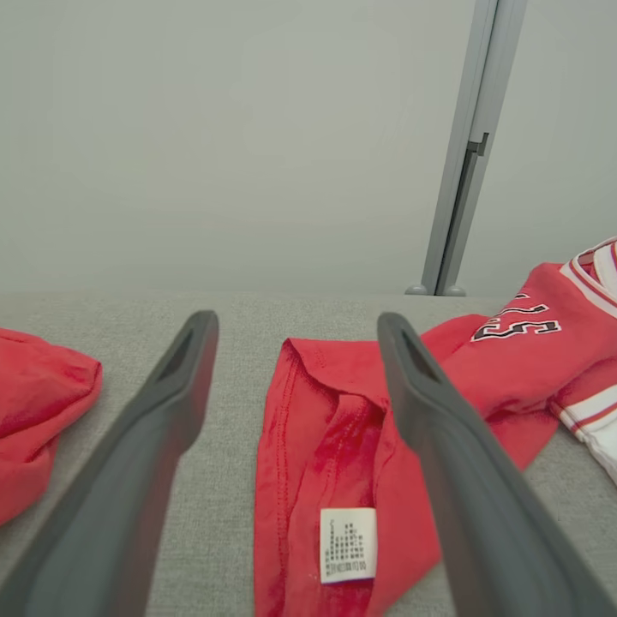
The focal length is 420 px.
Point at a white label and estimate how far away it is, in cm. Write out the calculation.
Location: (347, 524)
Edge pixels: (320, 545), (376, 545)
Size in pixels = 376 - 320 = 56 px
True size ≈ 2.4 cm
Distance = focal length · true size / size in pixels = 420 · 2.4 / 56 = 18.0 cm
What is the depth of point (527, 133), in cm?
63.5
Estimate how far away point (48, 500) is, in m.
0.206
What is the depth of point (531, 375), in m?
0.261
